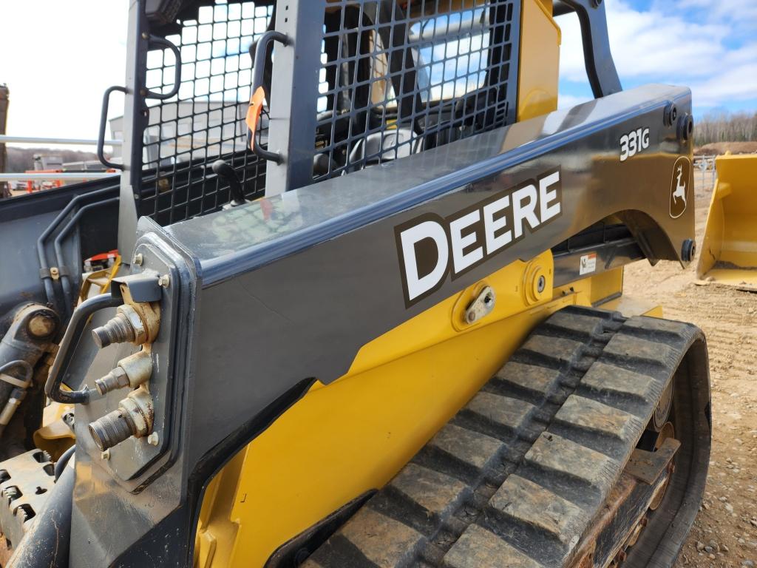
- Please estimate the real-world length of the black grab handle at <259, 83>, taking its longest visible dimension.
a: 0.5 feet
b: 1.0 feet
- b
- What distance separates the orange strap at <254, 114> from the camera?
a: 2.5 feet
b: 6.6 feet
c: 4.1 feet
d: 1.6 feet
- b
- In the actual world, the black grab handle at <259, 83> is how far from the orange strap at <254, 114>?
a: 0.3 feet
b: 0.6 feet
- a
- I'm wondering whether the black grab handle at <259, 83> is less wide than 0.12 feet.
a: No
b: Yes
- b
